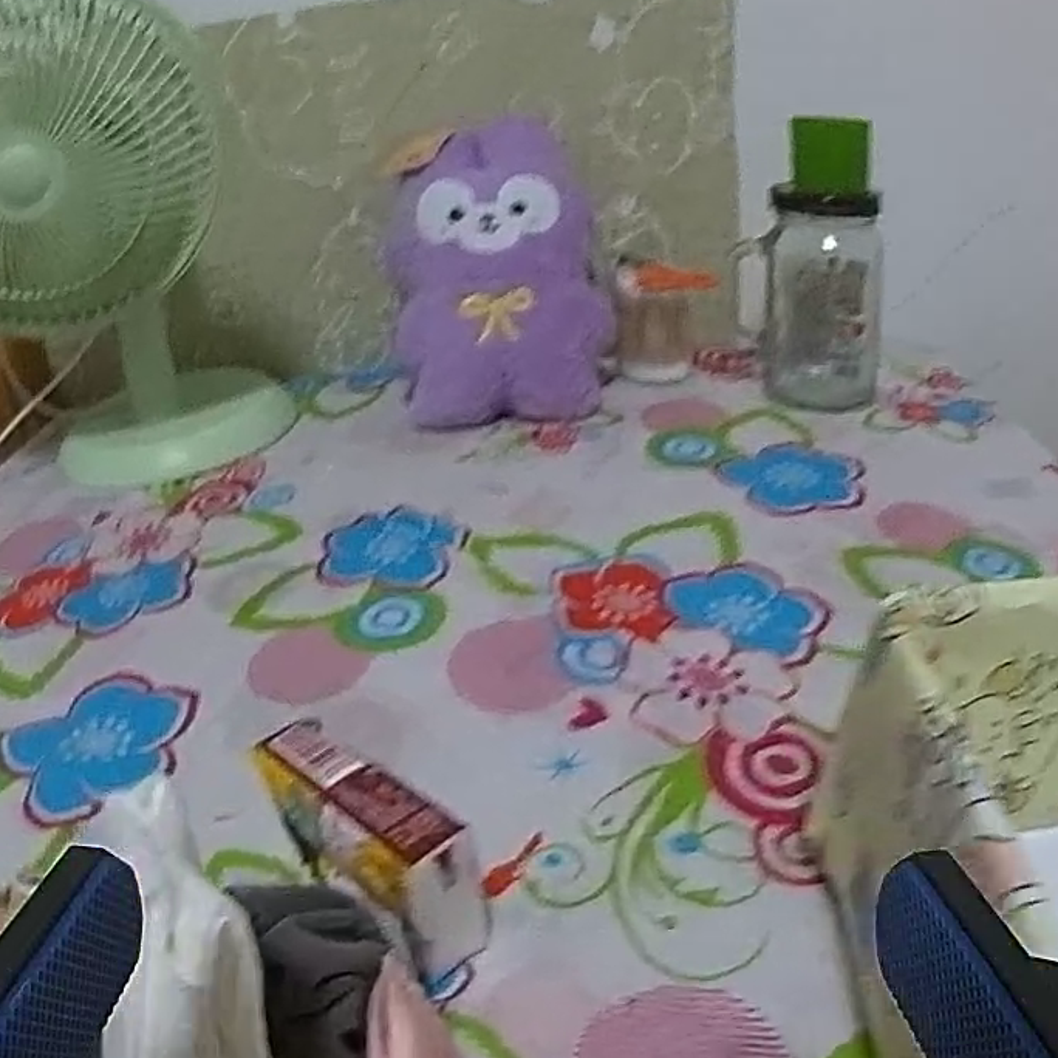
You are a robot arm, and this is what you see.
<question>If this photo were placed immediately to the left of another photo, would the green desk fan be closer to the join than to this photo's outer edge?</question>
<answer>No.</answer>
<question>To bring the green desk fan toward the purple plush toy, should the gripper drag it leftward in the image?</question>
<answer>No.</answer>
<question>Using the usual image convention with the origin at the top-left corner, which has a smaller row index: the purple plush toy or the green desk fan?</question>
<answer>The green desk fan.</answer>
